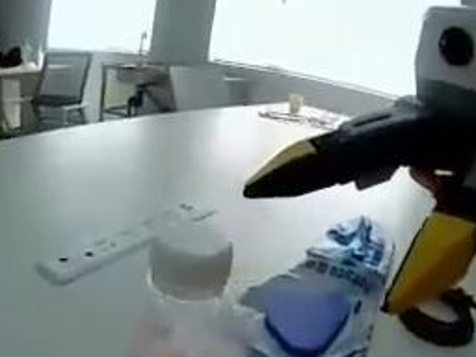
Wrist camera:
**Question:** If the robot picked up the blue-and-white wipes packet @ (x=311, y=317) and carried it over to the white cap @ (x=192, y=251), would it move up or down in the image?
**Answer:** Up

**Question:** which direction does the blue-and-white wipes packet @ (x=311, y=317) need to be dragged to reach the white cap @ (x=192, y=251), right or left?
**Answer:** Left

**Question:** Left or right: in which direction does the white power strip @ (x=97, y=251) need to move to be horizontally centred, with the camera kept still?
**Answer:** Right

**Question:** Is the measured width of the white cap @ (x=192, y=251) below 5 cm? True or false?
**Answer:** True

